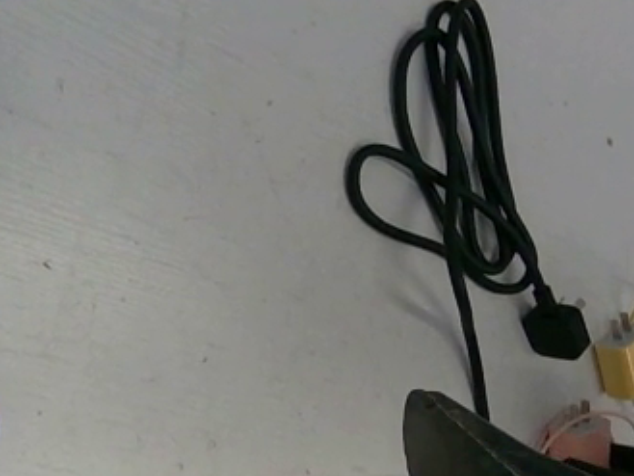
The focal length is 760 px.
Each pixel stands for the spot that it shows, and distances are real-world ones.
distance from the spot at x=4, y=224 to the spot at x=114, y=428? Roughly is fine.
Answer:
~4 in
Estimate how far from the lens the spot at x=552, y=139 is. Roughly is fine.
Answer:
The camera is 21 in from the spot at x=552, y=139.
How far does the spot at x=571, y=419 lie from the point of view of this shot? Roughly is fine.
Answer:
Somewhere near 22 in.
how far between the spot at x=540, y=153 and the spot at x=571, y=419
Roughly is fine.
Answer:
About 7 in.
Is it the spot at x=540, y=153 or the spot at x=114, y=428 that's farther from the camera?
Answer:
The spot at x=540, y=153 is further.
What distance is the spot at x=440, y=145 from the camera at? Roughly is fine.
Answer:
About 19 in from the camera.
What depth would a depth sensor at the camera report for the spot at x=22, y=309? Roughly is fine.
Answer:
Approximately 13 in.
Estimate the distance from the camera to the spot at x=4, y=224. Roughly is fine.
Answer:
It's about 13 in away.
